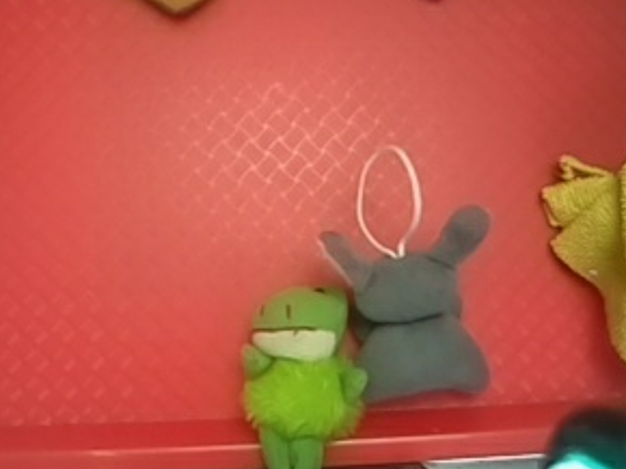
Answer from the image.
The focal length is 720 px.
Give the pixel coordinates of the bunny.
(413, 314)

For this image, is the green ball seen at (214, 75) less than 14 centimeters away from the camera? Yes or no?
no green ball visible

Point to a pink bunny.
not in this picture

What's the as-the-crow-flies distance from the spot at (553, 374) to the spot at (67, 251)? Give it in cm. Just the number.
21.3

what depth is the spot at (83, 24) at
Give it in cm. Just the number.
31.0

